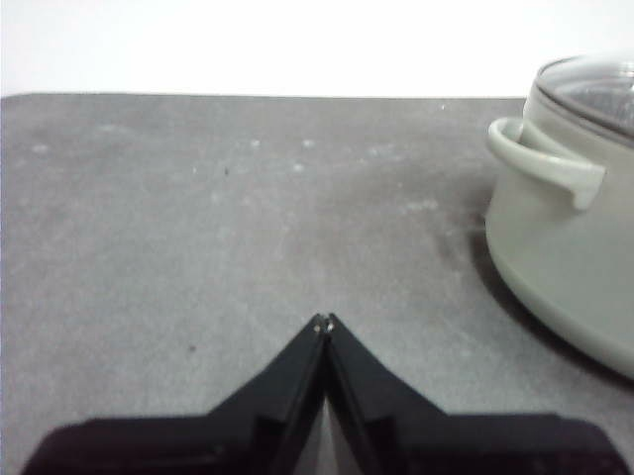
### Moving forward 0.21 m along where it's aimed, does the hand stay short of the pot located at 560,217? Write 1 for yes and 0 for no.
0

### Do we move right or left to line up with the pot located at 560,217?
Right

